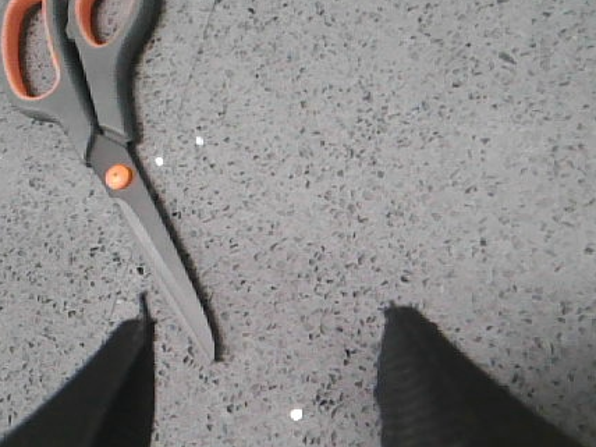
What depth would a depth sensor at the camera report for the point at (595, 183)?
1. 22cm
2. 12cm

1

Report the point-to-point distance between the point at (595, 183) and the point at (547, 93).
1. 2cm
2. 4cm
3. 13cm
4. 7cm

2

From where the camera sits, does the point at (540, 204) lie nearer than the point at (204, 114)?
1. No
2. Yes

2

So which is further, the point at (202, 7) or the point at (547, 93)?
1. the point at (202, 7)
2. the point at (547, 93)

1

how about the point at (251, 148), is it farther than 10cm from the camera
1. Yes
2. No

1

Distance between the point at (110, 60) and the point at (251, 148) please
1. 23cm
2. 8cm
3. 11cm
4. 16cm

2

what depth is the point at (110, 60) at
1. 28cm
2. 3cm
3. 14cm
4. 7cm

1

